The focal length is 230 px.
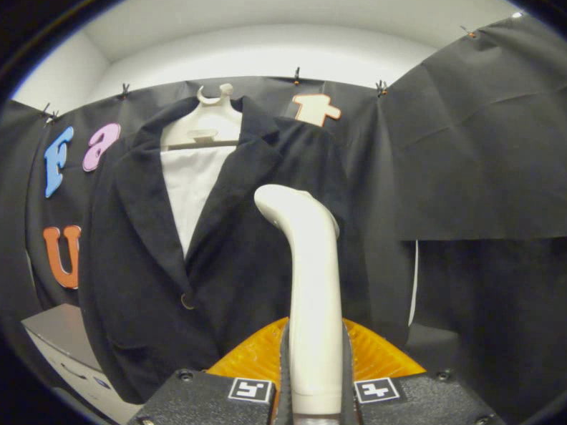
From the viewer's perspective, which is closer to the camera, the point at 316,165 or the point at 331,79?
the point at 316,165

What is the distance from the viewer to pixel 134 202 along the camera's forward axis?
25.5 cm

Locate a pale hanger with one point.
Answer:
[209, 120]

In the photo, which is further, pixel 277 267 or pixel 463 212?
pixel 463 212

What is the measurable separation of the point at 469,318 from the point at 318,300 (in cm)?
71.6

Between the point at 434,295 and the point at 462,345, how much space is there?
0.817 ft

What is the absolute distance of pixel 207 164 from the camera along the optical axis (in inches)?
11.29

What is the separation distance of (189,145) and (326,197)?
21.4 centimetres

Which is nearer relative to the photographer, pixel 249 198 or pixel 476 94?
pixel 249 198

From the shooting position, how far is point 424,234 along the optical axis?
60.9cm

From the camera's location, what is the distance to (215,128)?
0.31 meters

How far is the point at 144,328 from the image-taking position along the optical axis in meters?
0.22

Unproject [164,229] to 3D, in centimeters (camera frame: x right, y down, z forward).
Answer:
(-14.8, 2.1, 25.7)

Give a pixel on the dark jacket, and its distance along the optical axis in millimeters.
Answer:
(213, 252), 255 millimeters

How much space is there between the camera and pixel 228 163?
0.27 meters

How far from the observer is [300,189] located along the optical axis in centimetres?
28.4

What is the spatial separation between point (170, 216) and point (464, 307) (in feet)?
2.63

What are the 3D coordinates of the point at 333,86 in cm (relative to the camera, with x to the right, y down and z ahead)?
(19.0, -64.2, 85.0)

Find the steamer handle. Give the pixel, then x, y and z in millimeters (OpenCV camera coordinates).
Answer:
[313, 303], at (14, 53, 109)

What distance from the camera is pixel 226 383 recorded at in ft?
0.20

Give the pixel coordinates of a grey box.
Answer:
(69, 353)
